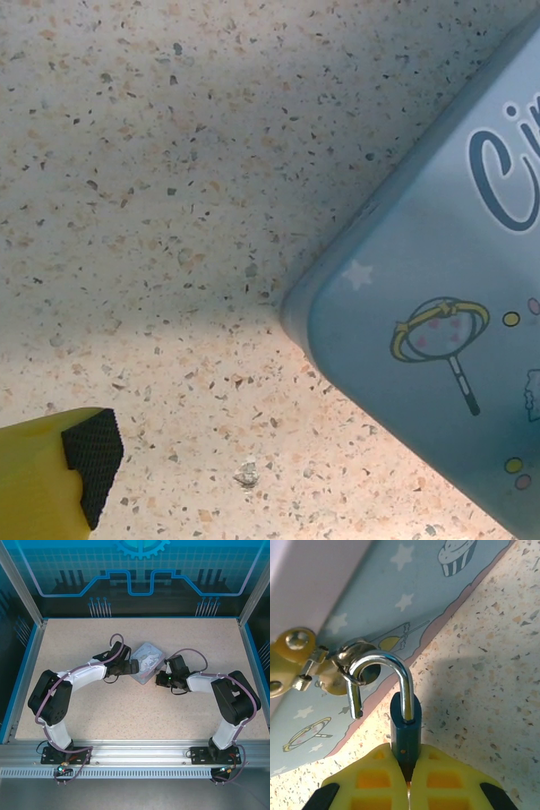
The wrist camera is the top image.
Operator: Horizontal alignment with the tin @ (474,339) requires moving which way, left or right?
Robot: Right
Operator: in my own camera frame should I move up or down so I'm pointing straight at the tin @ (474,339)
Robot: Up
